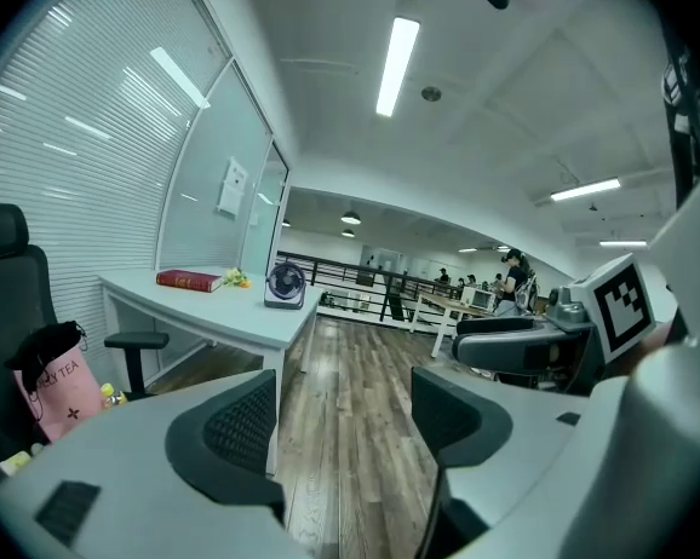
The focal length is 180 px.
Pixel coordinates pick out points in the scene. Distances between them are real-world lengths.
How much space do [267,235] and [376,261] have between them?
2.78m

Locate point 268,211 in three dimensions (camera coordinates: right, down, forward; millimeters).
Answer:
(-1207, -1025, 2495)

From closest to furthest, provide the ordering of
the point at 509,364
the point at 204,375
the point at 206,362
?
the point at 509,364
the point at 204,375
the point at 206,362

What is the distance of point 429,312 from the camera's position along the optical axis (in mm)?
3817

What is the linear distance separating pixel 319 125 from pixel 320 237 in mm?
2576

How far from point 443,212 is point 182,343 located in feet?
13.50

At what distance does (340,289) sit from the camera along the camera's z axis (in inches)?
146.30

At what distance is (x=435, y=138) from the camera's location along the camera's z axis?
2915 mm

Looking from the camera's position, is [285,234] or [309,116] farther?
[285,234]

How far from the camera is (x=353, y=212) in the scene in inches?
176.77

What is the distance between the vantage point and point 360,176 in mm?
2994

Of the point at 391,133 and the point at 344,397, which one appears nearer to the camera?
the point at 344,397

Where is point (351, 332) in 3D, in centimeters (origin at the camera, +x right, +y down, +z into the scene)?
(3.0, 81.9, 276.6)

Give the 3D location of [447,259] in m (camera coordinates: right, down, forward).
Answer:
(2.675, -0.560, 4.693)

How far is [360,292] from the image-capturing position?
144.96 inches

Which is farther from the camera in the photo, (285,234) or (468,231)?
(285,234)

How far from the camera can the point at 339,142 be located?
2.91 metres

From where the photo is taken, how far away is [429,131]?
2.89m

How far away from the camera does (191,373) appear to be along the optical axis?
3.455 feet

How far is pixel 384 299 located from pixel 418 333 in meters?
0.93

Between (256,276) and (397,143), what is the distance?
3392mm

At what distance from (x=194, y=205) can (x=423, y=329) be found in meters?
3.83

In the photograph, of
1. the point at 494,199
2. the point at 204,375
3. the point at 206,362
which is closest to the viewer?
the point at 204,375
